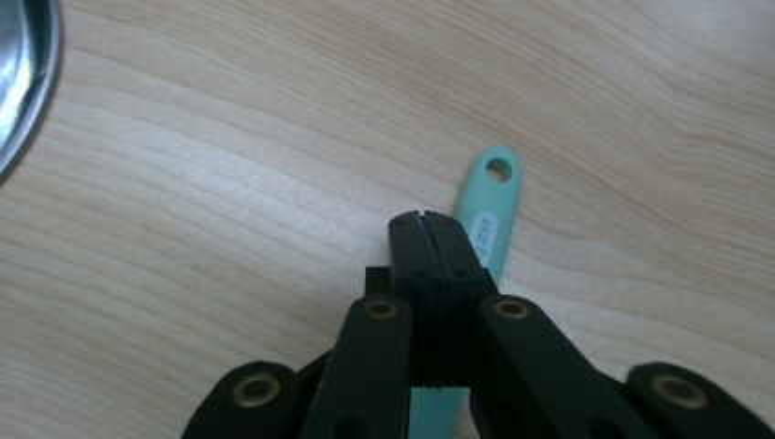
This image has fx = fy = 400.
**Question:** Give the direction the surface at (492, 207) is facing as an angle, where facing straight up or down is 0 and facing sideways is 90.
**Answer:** 1 deg.

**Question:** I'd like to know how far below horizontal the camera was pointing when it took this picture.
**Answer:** 77 deg.

